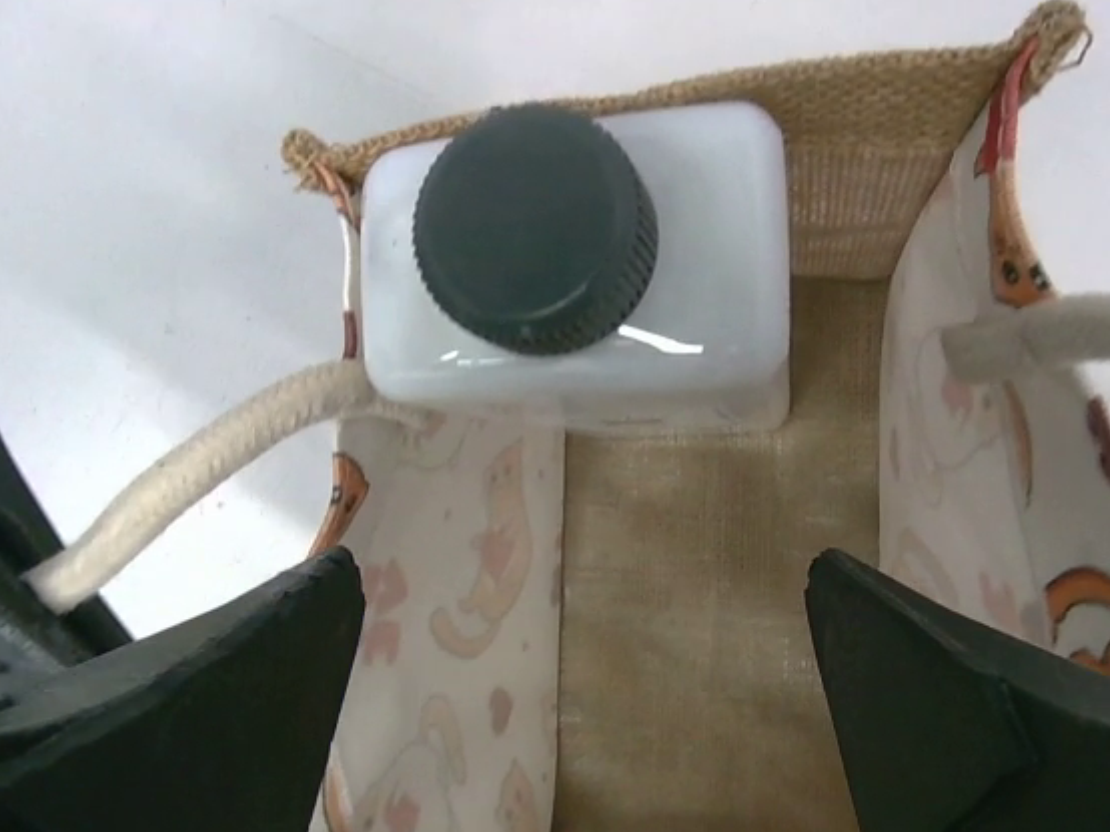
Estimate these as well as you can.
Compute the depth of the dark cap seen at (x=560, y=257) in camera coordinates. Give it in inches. 4.4 in
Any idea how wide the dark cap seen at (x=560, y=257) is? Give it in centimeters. 3.5 cm
